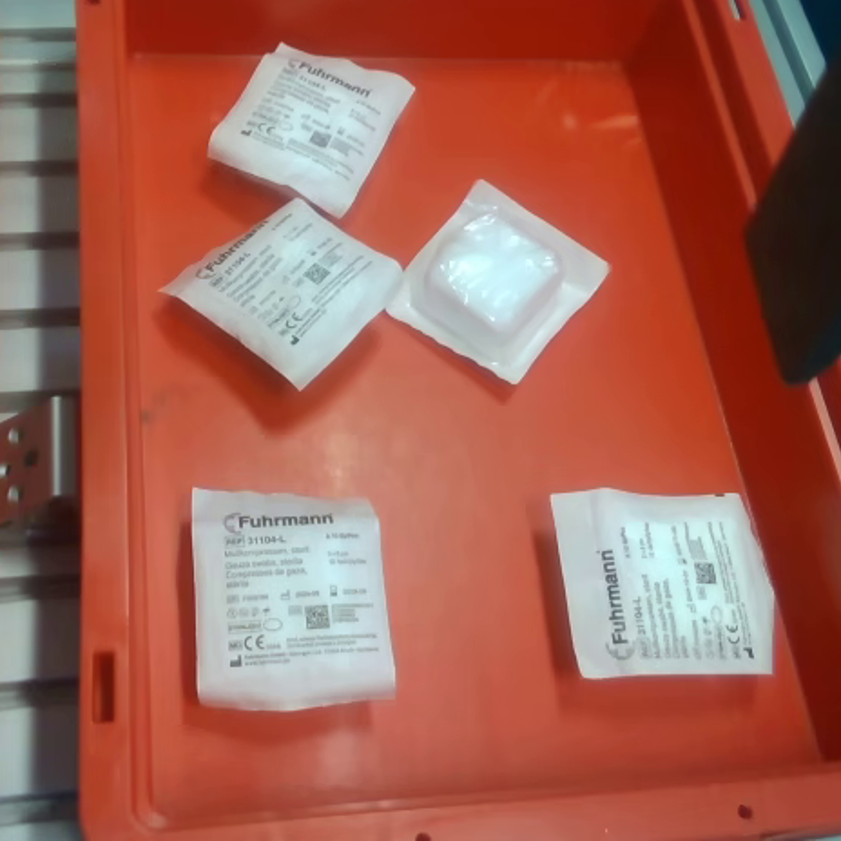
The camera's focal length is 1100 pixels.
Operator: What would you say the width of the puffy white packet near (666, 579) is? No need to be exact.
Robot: 3 inches
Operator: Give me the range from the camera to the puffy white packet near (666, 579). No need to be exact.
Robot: 17 inches
